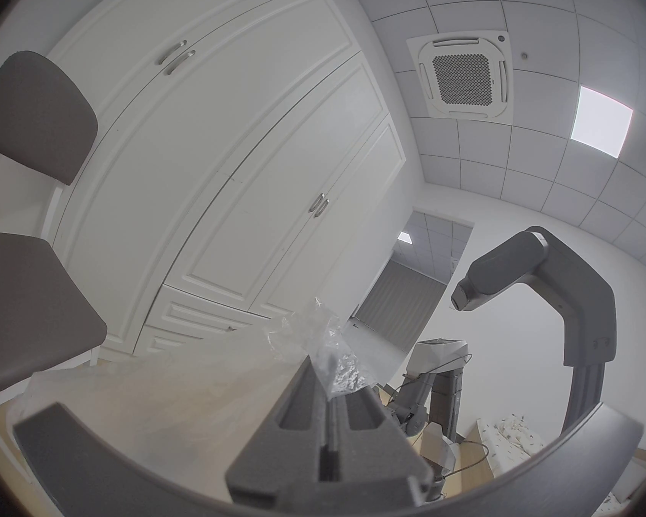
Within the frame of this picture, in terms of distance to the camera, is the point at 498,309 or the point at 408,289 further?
the point at 408,289

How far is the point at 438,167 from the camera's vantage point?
235.4cm

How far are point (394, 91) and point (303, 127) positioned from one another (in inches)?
68.59

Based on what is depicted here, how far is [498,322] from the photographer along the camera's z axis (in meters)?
1.653

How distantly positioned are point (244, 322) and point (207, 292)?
250mm

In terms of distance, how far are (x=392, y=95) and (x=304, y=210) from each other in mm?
1850

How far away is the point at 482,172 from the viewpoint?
74.14 inches

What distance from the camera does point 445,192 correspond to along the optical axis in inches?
100.77

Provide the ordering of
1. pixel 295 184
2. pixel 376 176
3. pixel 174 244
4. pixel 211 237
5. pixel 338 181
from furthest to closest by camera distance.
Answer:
1. pixel 376 176
2. pixel 338 181
3. pixel 295 184
4. pixel 211 237
5. pixel 174 244

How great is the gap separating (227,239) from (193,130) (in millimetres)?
390

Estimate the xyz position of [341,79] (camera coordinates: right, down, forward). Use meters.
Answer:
(0.080, -0.803, 0.685)

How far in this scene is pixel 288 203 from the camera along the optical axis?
80.4 cm

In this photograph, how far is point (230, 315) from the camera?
0.810 metres

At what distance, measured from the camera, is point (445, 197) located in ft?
8.311

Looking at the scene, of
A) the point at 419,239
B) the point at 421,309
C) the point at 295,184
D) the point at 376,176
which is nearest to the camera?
the point at 295,184

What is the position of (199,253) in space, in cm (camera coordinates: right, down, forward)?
(-44.0, -1.5, 63.5)

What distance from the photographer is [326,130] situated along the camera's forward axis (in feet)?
2.504

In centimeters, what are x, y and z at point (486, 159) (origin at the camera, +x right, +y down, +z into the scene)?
(187.9, -113.0, 169.3)

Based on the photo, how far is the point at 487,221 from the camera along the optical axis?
6.715ft

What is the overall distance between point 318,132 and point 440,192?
2.631 metres

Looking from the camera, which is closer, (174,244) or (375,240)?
(174,244)

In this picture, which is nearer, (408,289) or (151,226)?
(151,226)

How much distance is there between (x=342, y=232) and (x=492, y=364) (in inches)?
85.35
